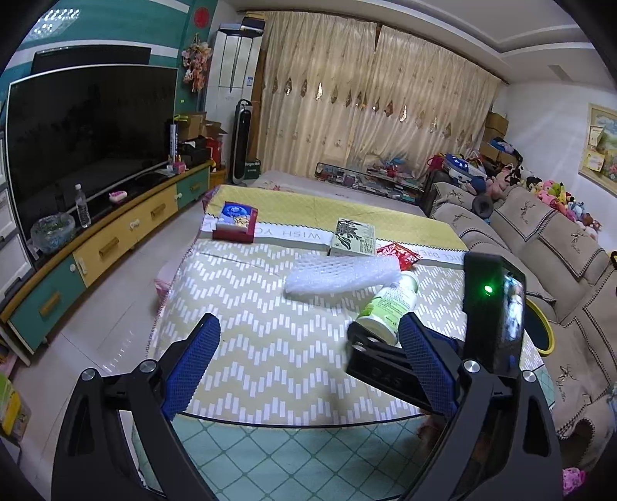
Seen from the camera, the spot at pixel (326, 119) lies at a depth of 2.6 m.
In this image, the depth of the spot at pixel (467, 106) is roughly 2.1 m.
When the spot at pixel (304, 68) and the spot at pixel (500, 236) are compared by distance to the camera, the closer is the spot at pixel (500, 236).
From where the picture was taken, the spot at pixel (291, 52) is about 2.1 m away.
